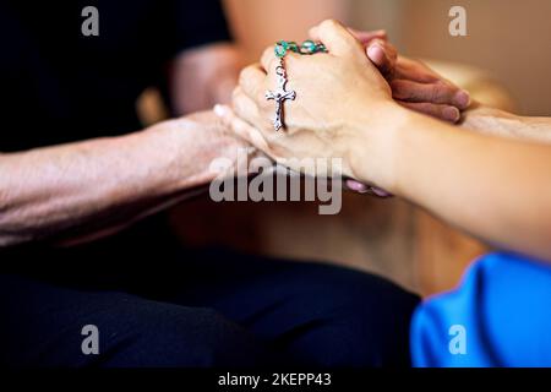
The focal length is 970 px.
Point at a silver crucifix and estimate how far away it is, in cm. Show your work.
Location: (279, 96)
Opposite edges: (277, 130), (282, 59)
Size in the image = √((282 − 277)² + (130 − 59)²) = 71 px
Physical size ≈ 4.6 cm
Distance from the camera = focal length × physical size / size in the image = 970 × 4.6 / 71 = 62.8 cm
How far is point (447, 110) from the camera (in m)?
0.661
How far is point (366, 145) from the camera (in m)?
0.560
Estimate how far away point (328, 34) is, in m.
0.634
